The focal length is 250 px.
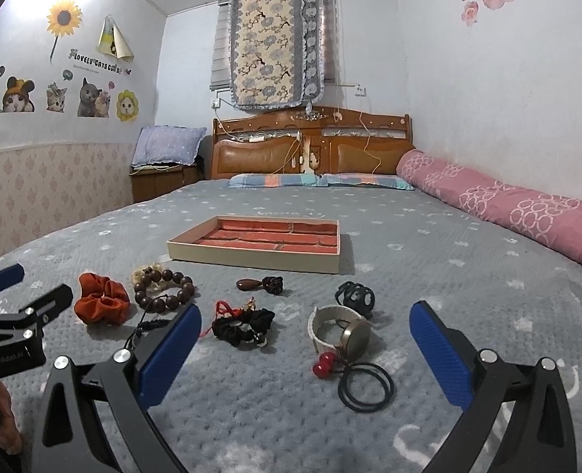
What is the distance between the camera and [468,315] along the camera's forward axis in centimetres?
25.4

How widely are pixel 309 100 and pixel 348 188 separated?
890mm

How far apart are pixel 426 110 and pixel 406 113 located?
361 mm

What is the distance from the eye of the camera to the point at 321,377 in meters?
0.20

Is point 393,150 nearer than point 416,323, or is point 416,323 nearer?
point 416,323

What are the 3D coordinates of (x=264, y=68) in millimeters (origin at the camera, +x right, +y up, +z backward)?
(-256, 1493, -1883)

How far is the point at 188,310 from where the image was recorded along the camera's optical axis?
100 millimetres

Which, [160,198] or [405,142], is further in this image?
[405,142]

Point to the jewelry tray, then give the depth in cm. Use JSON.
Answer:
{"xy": [258, 257], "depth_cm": 42.4}

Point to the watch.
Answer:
[342,329]

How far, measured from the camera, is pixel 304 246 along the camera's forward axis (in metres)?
0.54

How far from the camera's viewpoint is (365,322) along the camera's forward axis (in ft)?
0.75

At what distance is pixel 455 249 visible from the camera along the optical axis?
0.48 meters

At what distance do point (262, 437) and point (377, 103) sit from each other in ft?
7.83

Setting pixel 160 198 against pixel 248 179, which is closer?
pixel 160 198

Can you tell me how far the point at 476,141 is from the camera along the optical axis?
3.401 ft

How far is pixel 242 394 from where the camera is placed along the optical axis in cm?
17.9

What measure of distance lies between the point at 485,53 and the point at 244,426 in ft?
5.29

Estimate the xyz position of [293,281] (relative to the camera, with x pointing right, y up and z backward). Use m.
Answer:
(0.003, -0.070, -0.387)
